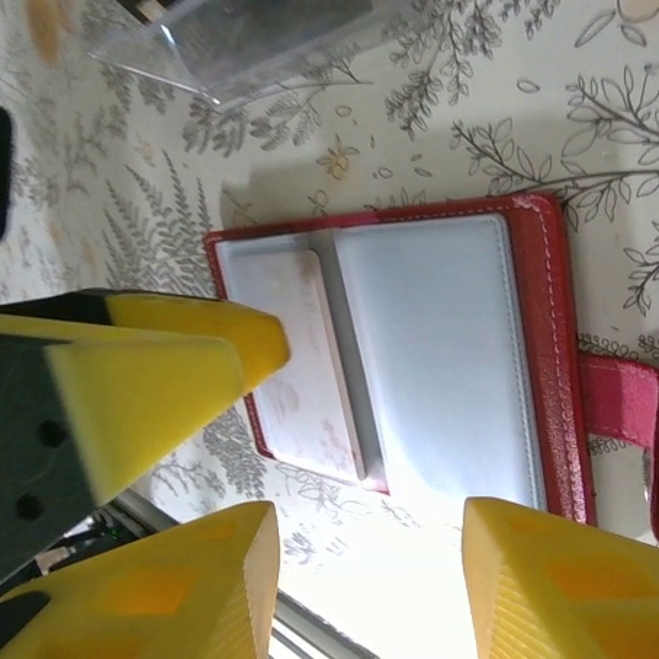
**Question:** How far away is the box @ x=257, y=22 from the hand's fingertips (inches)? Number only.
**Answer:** 5.3

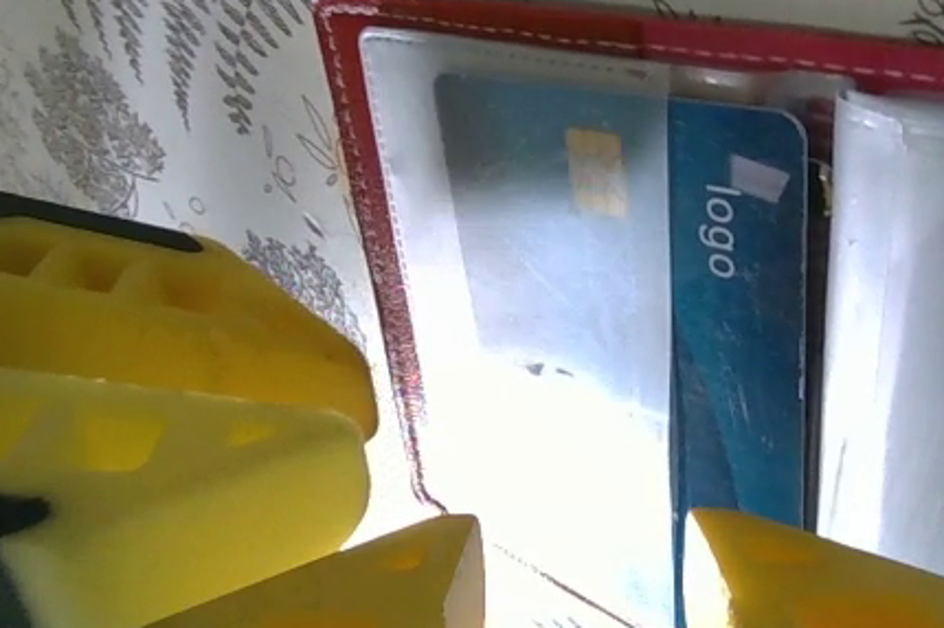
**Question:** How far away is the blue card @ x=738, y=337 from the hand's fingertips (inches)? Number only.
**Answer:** 1.3

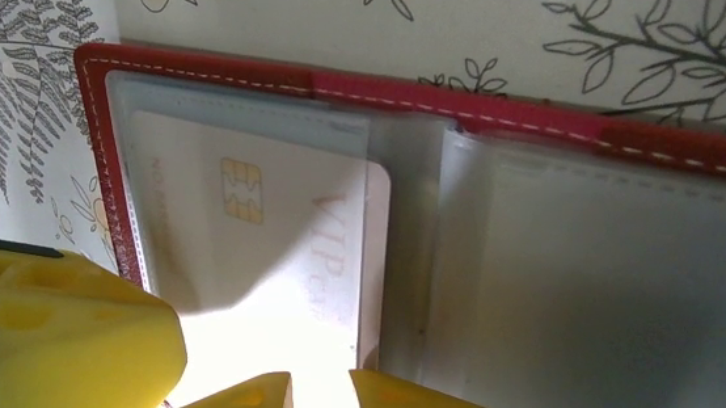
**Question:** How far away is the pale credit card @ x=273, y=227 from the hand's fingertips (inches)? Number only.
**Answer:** 1.3

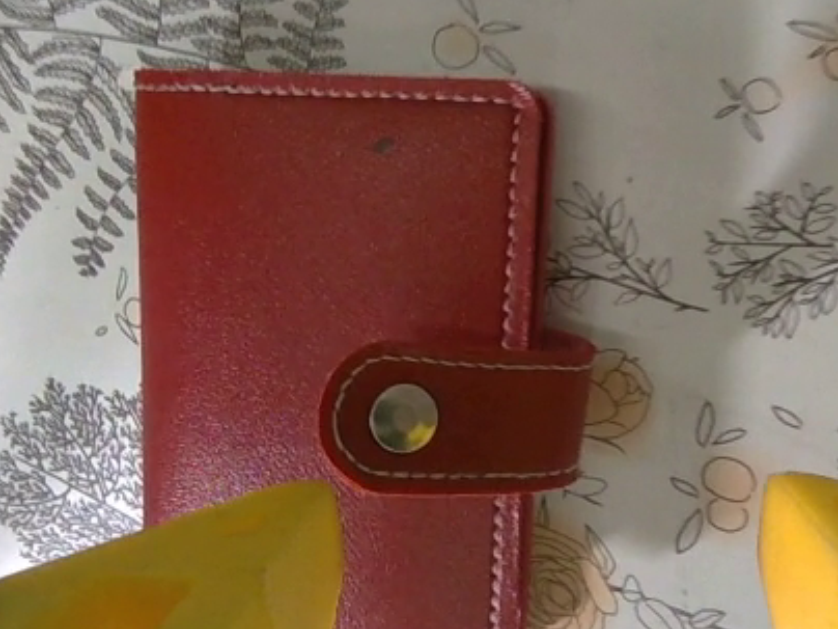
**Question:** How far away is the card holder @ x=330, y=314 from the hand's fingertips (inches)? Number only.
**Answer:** 2.2

